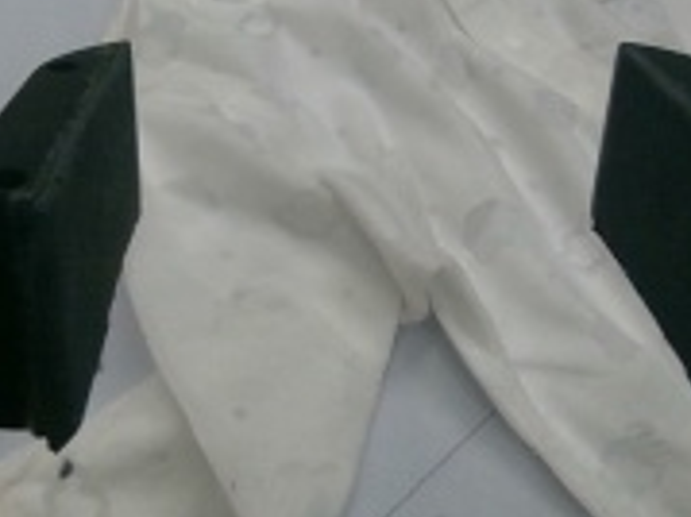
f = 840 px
[request] From the camera, how far is the point at [426, 430]? Answer in centimeters. Return JSON.
[reply] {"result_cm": 20.3}
[request] From the camera, how far is the onesie at [426, 86]? Answer in centimeters. Return JSON.
[reply] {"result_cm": 24.9}
[request] From the camera, how far is the point at [619, 495]? Answer in centimeters. Return JSON.
[reply] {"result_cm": 20.3}
[request] From the camera, how far is the point at [360, 434]? Answer in centimeters. Return JSON.
[reply] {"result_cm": 19.9}
[request] From the camera, how far is the point at [148, 40]? Answer in centimeters. Return JSON.
[reply] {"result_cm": 24.7}
[request] From the camera, how far is the point at [546, 333]? Answer in centimeters. Return JSON.
[reply] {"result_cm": 21.9}
